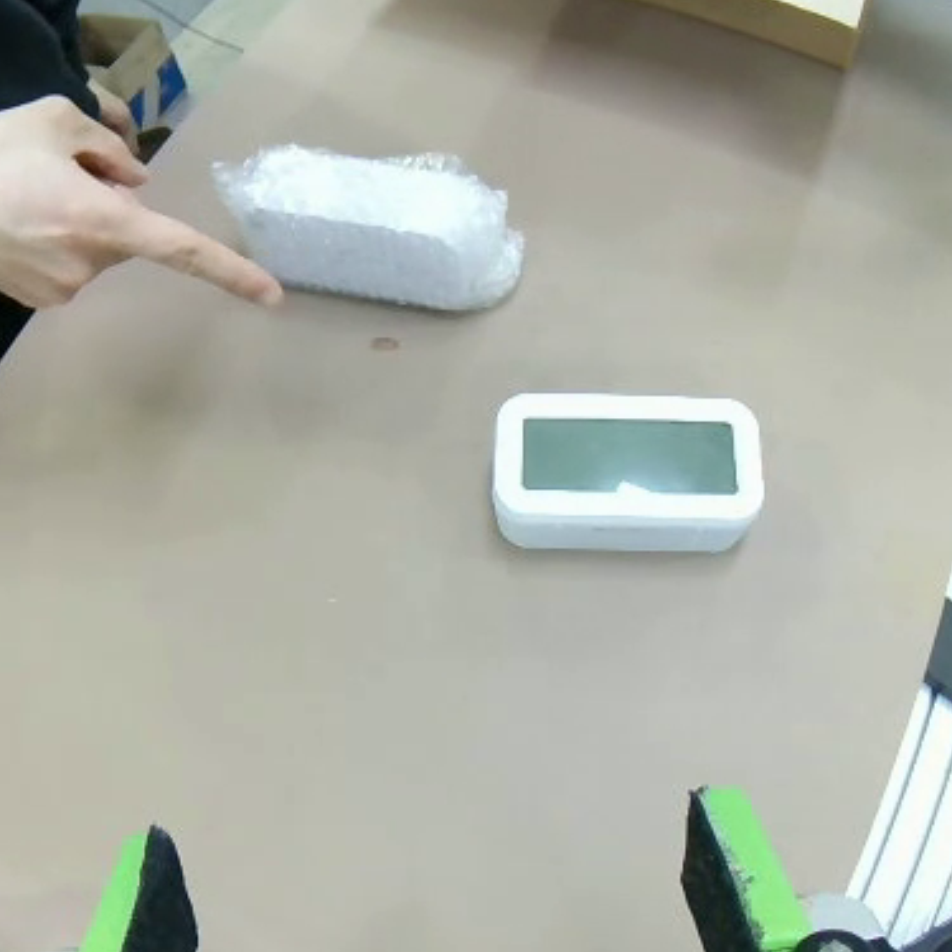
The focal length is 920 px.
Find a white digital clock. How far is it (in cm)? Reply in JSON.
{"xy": [630, 473], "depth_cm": 44.4}
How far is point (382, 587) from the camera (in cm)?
48.9
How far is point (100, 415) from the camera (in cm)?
54.8
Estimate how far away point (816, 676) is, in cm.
44.3
